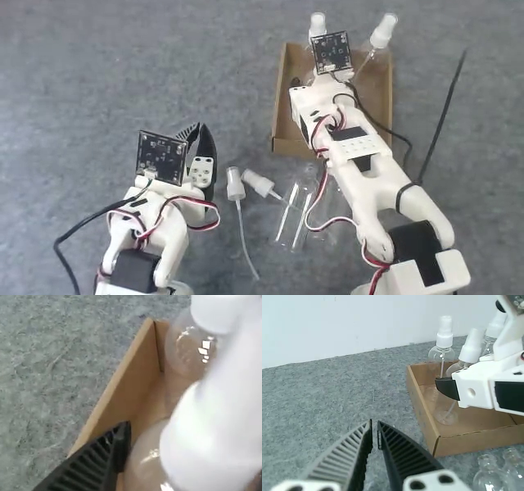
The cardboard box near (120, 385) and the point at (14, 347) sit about 12 cm from each other.
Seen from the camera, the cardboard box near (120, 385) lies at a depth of 16 cm.
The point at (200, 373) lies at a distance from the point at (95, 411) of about 5 cm.
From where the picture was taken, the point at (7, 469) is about 20 cm away.
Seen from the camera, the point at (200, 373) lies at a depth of 12 cm.
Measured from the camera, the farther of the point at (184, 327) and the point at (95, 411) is the point at (95, 411).
